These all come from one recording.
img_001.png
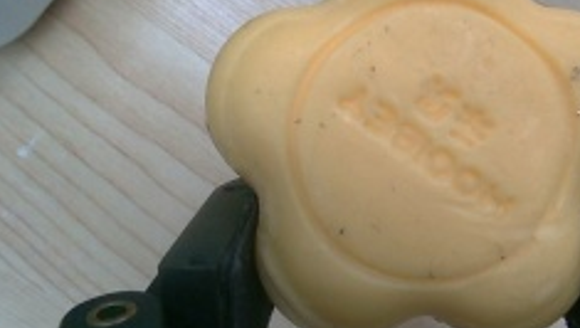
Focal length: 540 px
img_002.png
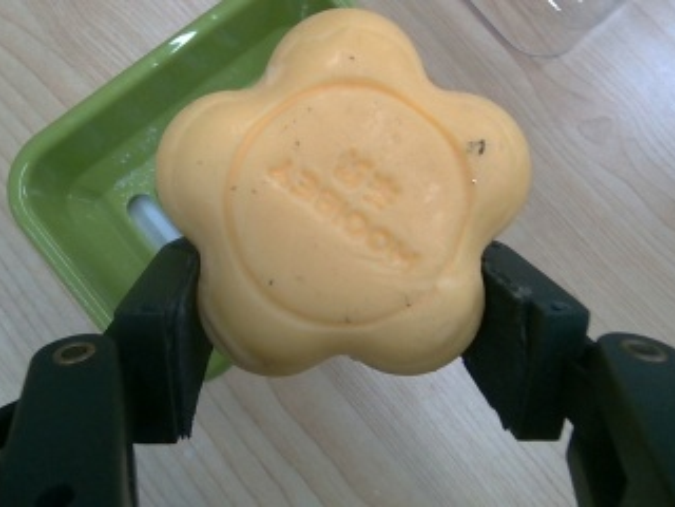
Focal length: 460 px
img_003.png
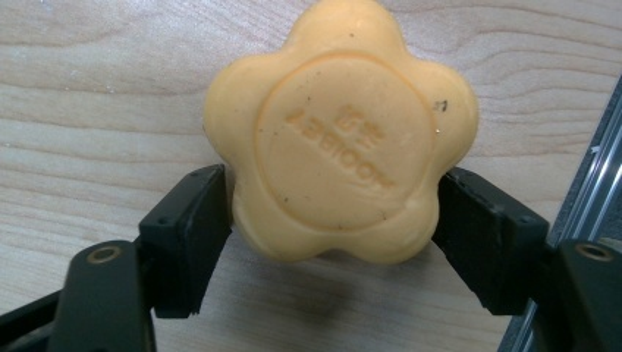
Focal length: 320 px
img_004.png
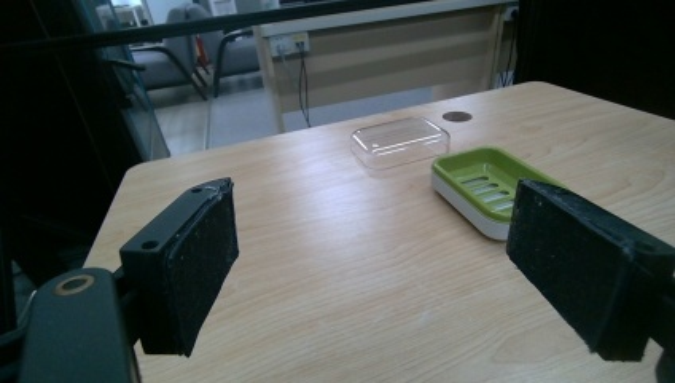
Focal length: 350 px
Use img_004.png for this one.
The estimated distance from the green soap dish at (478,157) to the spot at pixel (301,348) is 298 mm.
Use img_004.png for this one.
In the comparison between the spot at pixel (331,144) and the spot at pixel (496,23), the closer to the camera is the spot at pixel (331,144).
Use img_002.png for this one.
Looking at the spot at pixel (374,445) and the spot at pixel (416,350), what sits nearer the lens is the spot at pixel (416,350).
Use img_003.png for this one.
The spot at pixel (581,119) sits 105 mm from the camera.
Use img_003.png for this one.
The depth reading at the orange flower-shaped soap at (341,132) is 62 mm.
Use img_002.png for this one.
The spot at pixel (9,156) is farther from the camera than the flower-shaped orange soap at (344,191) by 104 mm.
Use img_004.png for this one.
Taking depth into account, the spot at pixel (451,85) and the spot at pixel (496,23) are 304 mm apart.
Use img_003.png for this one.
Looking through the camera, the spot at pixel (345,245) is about 68 mm away.
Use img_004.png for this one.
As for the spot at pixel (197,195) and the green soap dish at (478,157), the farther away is the green soap dish at (478,157).
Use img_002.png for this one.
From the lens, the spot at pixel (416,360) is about 65 mm away.
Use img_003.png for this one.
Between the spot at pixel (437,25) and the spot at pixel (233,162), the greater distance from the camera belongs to the spot at pixel (437,25).
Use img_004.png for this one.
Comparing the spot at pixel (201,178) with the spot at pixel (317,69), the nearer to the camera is the spot at pixel (201,178).
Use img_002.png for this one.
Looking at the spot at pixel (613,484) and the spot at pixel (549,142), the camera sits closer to the spot at pixel (613,484).
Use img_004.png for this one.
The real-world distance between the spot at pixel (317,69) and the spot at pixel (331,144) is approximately 1017 mm.
